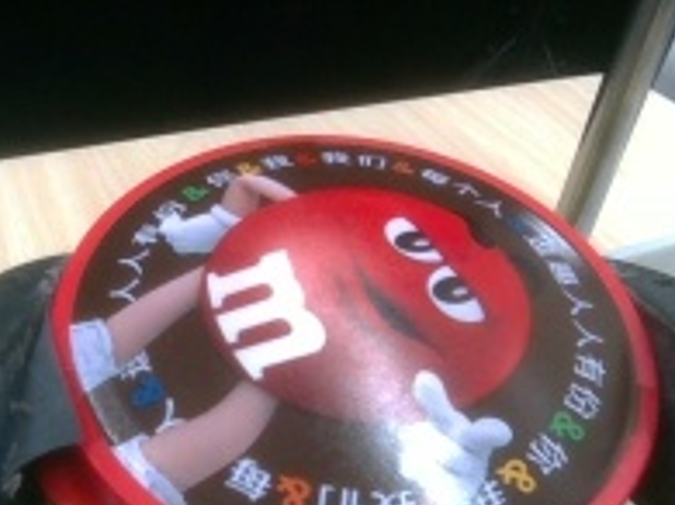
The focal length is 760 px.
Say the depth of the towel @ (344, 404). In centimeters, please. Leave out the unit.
no towel visible

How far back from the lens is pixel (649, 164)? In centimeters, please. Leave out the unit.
47.8

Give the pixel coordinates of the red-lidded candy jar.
(354, 354)

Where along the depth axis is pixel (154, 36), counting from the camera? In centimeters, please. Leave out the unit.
94.8

